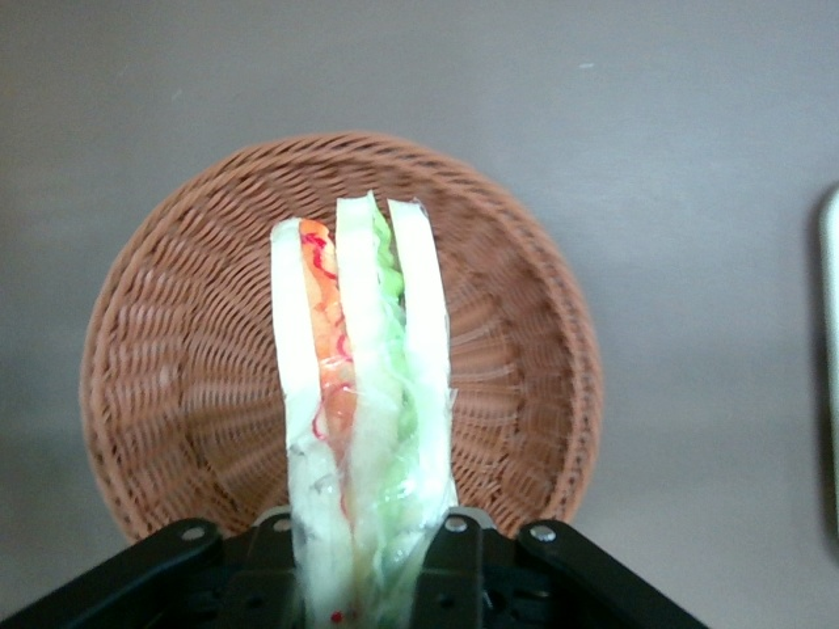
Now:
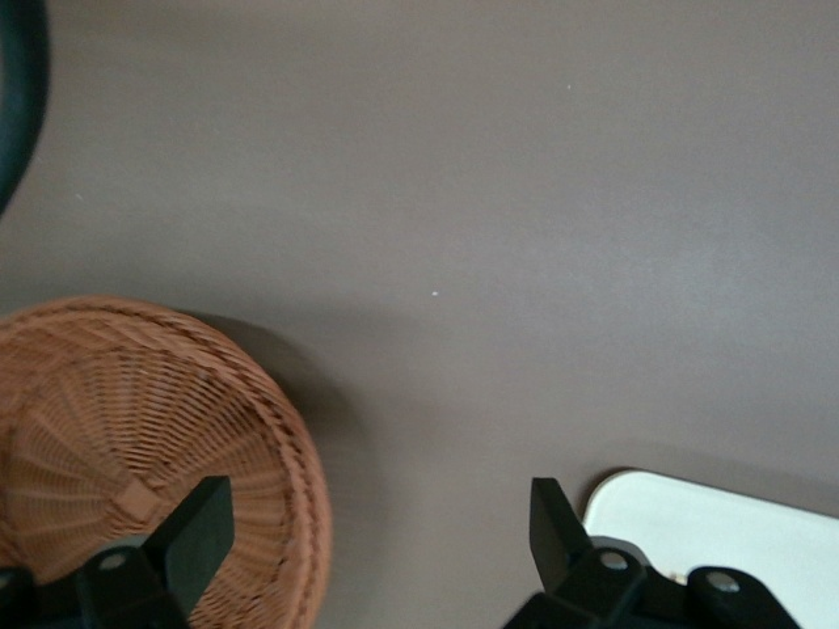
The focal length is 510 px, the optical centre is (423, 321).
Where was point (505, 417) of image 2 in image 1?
[699, 171]
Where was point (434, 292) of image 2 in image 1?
[583, 64]
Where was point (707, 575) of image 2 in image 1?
on the gripper
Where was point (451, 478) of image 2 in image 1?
[664, 257]
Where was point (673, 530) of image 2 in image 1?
out of view
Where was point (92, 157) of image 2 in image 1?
[177, 44]
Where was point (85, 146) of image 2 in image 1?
[166, 34]
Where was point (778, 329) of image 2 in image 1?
out of view
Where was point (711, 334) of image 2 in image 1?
out of view
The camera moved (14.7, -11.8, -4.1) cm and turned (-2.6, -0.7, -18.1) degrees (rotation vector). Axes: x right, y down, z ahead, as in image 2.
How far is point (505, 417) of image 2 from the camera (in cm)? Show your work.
Same point in image 1: (699, 171)
Lens distortion: small
Corrected for the turn = (699, 171) rotated by (2.6, 0.7, 18.1) degrees = (747, 241)
Disparity in x = 747 - 505 = 242 px
Pixels from centre = 747 - 423 = 324 px
Depth = (focal length * move right - pixels from centre * move ahead) / disparity = (510 * 14.7 - 324 * (-4.1)) / 242 = (7497 - (-1328.4)) / 242 = 8825.4 / 242 = 36.5 cm
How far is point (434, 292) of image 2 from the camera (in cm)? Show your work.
Same point in image 1: (583, 64)
Lens distortion: small
Corrected for the turn = (583, 64) rotated by (2.6, 0.7, 18.1) degrees = (671, 99)
Disparity in x = 671 - 434 = 237 px
Pixels from centre = 671 - 423 = 248 px
Depth = (focal length * move right - pixels from centre * move ahead) / disparity = (510 * 14.7 - 248 * (-4.1)) / 237 = (7497 - (-1016.8)) / 237 = 8513.8 / 237 = 35.9 cm
